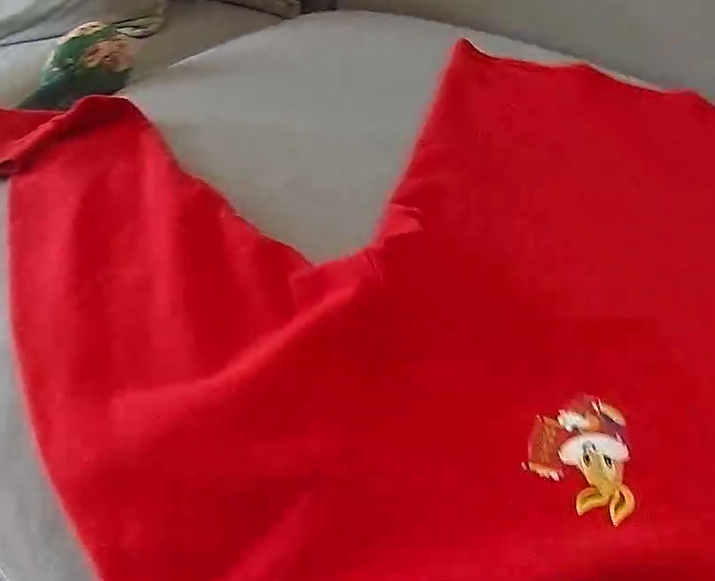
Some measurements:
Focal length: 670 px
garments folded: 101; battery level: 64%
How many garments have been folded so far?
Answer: 101 garments
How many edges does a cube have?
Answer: A cube has twelve edges.
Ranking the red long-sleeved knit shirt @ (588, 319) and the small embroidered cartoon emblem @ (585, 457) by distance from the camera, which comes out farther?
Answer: The red long-sleeved knit shirt
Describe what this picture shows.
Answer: A red garment with a small cartoon character on it is spread over a grey cushioned surface, with a green patterned object near the top left.
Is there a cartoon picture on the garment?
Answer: Yes, there is.
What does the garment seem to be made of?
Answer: It seems to be made of a soft knit fabric.
